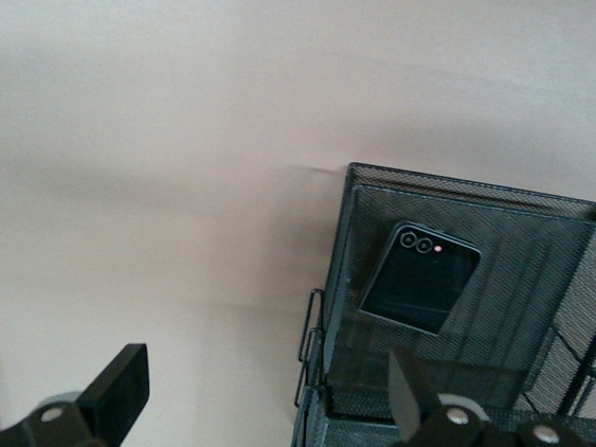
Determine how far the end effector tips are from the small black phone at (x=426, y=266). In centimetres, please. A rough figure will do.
approx. 19 centimetres
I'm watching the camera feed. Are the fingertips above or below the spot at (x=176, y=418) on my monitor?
above
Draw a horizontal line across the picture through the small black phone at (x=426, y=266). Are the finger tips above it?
no
